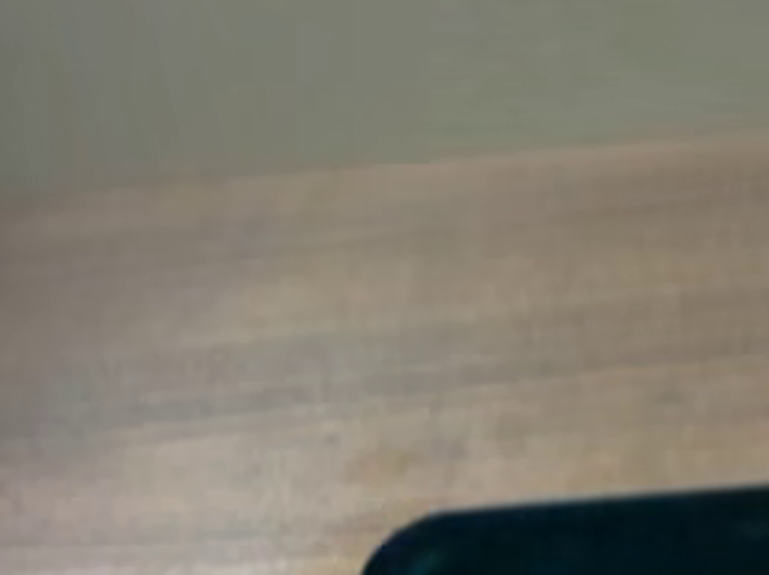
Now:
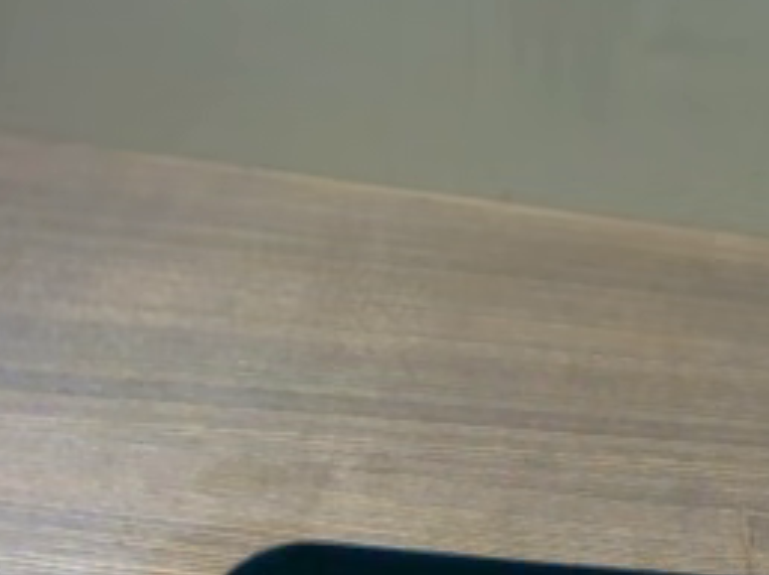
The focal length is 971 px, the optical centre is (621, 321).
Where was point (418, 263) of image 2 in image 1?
[515, 226]
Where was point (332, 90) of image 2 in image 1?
[399, 76]
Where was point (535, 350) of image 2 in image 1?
[644, 286]
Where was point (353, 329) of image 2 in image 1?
[462, 302]
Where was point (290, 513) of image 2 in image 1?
[434, 489]
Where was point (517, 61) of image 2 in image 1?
[570, 2]
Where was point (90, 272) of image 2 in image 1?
[211, 300]
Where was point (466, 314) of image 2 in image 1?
[570, 265]
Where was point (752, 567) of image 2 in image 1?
out of view
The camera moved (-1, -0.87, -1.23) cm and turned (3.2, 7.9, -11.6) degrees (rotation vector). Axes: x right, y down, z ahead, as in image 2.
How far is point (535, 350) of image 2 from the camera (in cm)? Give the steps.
Same point in image 1: (644, 286)
Lens distortion: small
Without the rotation = (644, 286) rotated by (-3.2, -7.9, 11.6) degrees = (512, 332)
Shift in x = 512 - 535 = -23 px
Pixels from centre = 512 - 621 = -109 px
Depth = (focal length · move right - pixels from centre · move ahead) / shift = (971 · (-1) - (-109) · (-1.23)) / (-23) = (-971 - 134.07) / (-23) = -1105.07 / (-23) = 48.0 cm
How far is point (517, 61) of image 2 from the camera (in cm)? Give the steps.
Same point in image 1: (570, 2)
Lens distortion: small
Without the rotation = (570, 2) rotated by (-3.2, -7.9, 11.6) degrees = (497, 40)
Shift in y = 40 - 61 = -21 px
Pixels from centre = 40 - 321 = -281 px
Depth = (focal length · move down - pixels from centre · move ahead) / shift = (971 · (-0.87) - (-281) · (-1.23)) / (-21) = (-844.77 - 345.63) / (-21) = -1190.4 / (-21) = 56.7 cm
